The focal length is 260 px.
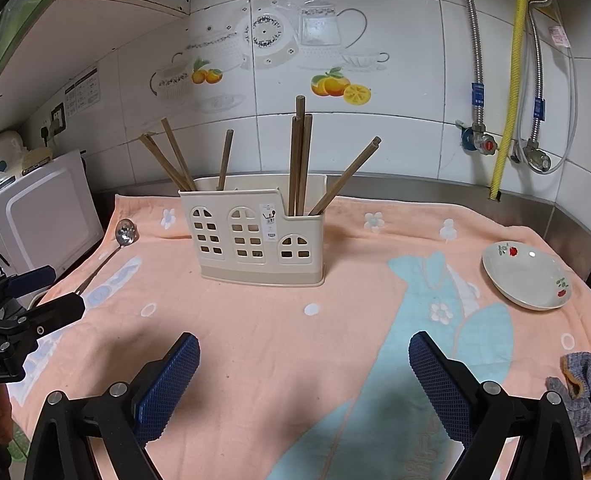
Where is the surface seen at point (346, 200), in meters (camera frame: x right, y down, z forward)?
(0.087, -0.070, 0.442)

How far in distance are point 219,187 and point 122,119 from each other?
1.222ft

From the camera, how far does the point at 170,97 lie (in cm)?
42.6

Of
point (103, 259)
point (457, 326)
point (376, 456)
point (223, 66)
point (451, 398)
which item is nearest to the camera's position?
point (451, 398)

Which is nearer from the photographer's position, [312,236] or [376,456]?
[376,456]

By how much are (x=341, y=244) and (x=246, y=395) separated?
300 mm

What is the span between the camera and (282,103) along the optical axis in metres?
0.409

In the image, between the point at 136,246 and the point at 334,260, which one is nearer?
the point at 334,260

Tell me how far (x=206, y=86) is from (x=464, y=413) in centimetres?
53.8

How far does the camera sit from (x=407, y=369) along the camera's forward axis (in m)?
0.229

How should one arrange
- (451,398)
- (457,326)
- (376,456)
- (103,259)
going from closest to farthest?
(451,398), (376,456), (457,326), (103,259)

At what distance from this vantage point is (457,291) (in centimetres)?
32.4

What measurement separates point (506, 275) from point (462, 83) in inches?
13.23

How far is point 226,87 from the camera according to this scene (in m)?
0.405

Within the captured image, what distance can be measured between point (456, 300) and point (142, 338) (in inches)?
16.90

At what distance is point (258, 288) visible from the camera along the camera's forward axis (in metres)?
0.360

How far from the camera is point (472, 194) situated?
0.395 metres

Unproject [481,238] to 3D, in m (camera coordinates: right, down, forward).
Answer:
(0.346, -0.009, 0.396)

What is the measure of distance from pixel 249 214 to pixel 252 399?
0.209 meters

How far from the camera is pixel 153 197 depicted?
505 millimetres

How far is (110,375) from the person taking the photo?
0.730 ft

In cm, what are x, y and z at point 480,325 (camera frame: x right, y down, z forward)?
(24.0, 10.6, 26.2)
